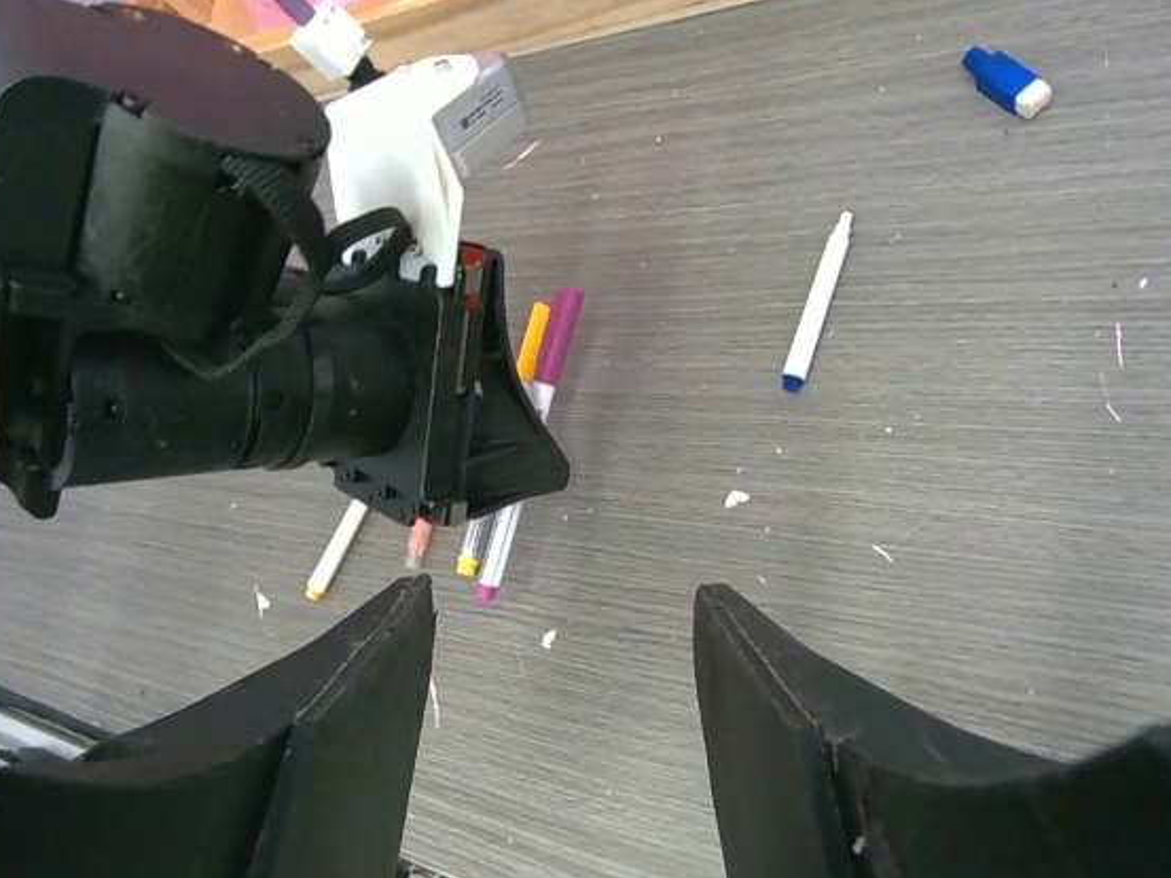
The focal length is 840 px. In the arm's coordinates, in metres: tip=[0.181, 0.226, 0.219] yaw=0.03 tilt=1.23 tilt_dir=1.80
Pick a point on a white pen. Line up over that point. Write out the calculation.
White pen: at (835, 248)
Where the gripper would land: (821, 688)
Offset right in the picture ≈ 0.025 m
Offset up in the picture ≈ 0.183 m
Picture right, in the arm's axes = (cos(yaw), sin(yaw)) = (cos(0.03), sin(0.03)) = (1.000, 0.030)
Picture up, in the arm's axes = (-sin(yaw), cos(yaw)) = (-0.030, 1.000)
Move = offset right × picture right + offset up × picture up = 0.025 × (1.000, 0.030) + 0.183 × (-0.030, 1.000) = (0.020, 0.184) m
New position = tip + move = (0.181, 0.226) + (0.020, 0.184) = (0.201, 0.410) m
Length of the move = √(0.020² + 0.184²) = 0.185 m
Lined up before moving (within 0.02 m)? 0.185 ≥ 0.02, so no
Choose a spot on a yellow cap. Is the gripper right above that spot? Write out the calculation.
Yellow cap: at (538, 316)
Where the gripper would land: (821, 688)
Offset right in the picture ≈ -0.120 m
Offset up in the picture ≈ 0.185 m
Picture right, in the arm's axes = (cos(yaw), sin(yaw)) = (cos(0.03), sin(0.03)) = (1.000, 0.030)
Picture up, in the arm's axes = (-sin(yaw), cos(yaw)) = (-0.030, 1.000)
Move = offset right × picture right + offset up × picture up = -0.120 × (1.000, 0.030) + 0.185 × (-0.030, 1.000) = (-0.126, 0.181) m
New position = tip + move = (0.181, 0.226) + (-0.126, 0.181) = (0.055, 0.407) m
Length of the move = √((-0.126)² + 0.181²) = 0.221 m
Lined up (within 0.02 m)? 0.221 ≥ 0.02, so no
